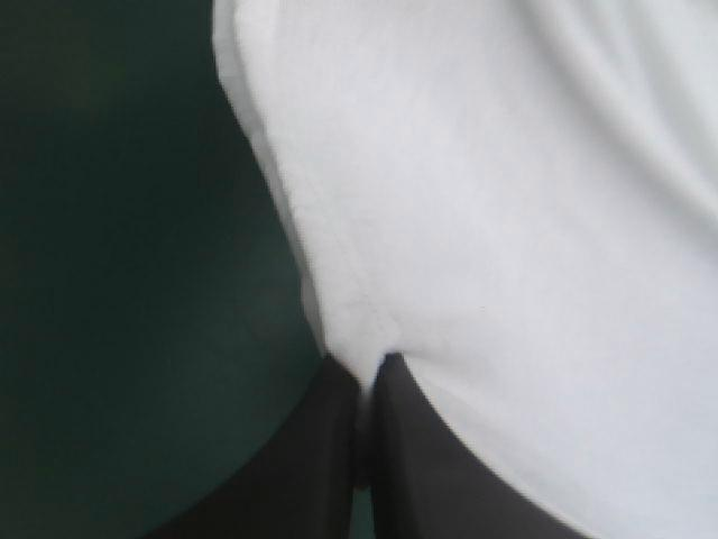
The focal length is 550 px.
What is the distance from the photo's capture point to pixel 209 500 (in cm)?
6.7

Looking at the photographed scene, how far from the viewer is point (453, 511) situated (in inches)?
2.55

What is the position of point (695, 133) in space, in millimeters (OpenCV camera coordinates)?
(154, -50, 255)

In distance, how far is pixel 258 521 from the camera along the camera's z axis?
61 millimetres

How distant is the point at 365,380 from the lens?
4.09 inches

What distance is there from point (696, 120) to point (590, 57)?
0.186 feet

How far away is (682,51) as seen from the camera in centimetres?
25.6

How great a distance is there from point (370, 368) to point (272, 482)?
3.9 centimetres

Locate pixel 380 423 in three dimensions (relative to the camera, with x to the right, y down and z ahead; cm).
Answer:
(0.4, 2.9, 9.1)

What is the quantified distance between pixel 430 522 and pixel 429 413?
1.18 inches

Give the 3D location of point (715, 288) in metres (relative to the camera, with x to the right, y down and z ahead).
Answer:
(0.162, 0.020, 0.254)

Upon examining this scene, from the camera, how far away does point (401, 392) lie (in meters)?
0.10

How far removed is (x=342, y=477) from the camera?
0.07 meters

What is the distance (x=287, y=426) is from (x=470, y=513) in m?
0.03

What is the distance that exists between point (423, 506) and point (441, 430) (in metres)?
0.02

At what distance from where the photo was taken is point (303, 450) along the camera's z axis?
7.9cm

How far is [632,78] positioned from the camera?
0.26 meters
